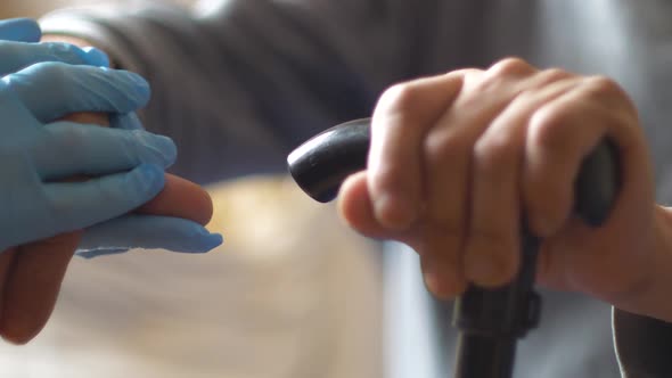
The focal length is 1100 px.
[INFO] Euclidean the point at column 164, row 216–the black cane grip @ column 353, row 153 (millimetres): 162
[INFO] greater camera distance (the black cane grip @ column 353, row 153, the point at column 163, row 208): point at column 163, row 208
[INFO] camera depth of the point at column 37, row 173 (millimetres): 486
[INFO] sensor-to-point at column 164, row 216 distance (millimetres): 530
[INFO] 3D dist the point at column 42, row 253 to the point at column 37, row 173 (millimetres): 36
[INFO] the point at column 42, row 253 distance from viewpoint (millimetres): 491
